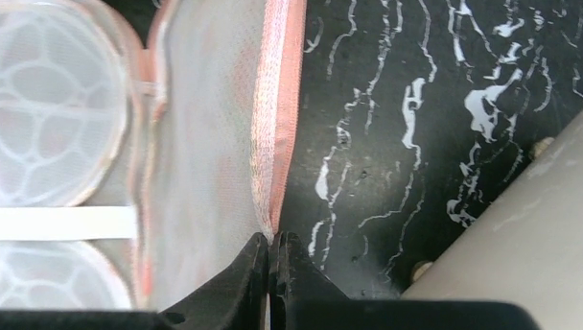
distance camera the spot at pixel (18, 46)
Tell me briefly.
284 mm, roughly.
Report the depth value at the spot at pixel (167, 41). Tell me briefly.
I'd estimate 259 mm.
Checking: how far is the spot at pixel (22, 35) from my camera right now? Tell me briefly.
That's 284 mm.
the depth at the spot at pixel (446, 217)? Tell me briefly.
304 mm or so.
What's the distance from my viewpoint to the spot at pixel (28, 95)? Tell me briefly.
The depth is 288 mm.
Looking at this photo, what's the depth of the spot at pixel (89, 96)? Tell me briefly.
I'd say 286 mm.
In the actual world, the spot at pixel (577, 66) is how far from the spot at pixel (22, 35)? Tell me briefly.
roughly 395 mm
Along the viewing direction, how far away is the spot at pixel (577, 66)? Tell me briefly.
Its depth is about 310 mm.
